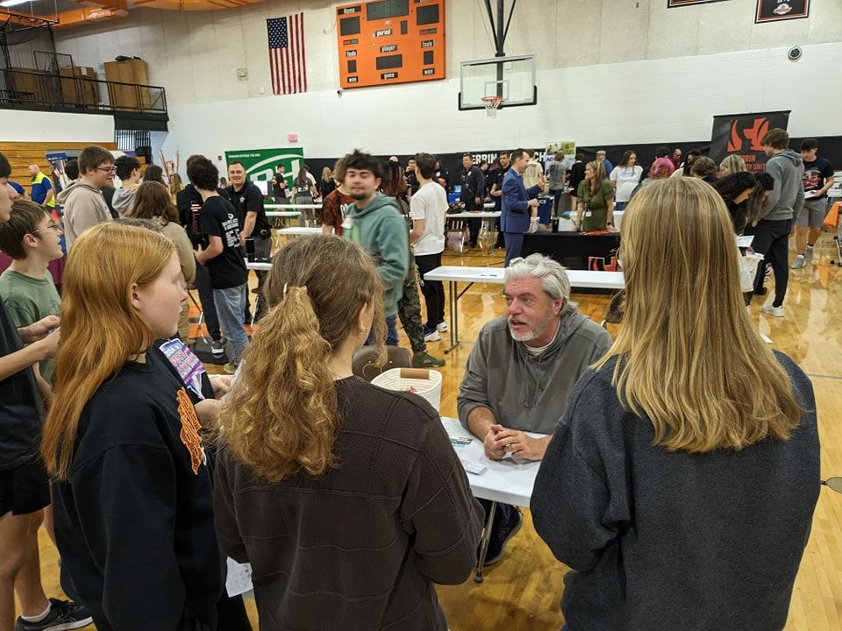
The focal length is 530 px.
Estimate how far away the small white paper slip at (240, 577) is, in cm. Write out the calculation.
Opposite edges: (230, 558), (230, 597)
Physical span ≈ 9.3 cm
Apparent span = 597 - 558 = 39 px
Depth = focal length · physical span / apparent span = 530 · 9.3 / 39 = 126.4 cm
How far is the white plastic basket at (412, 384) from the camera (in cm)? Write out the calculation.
Opposite edges: (371, 380), (440, 409)
Physical span ≈ 28.6 cm
Apparent span = √((440 - 371)² + (409 - 380)²) = 75 px
Depth = focal length · physical span / apparent span = 530 · 28.6 / 75 = 202.1 cm
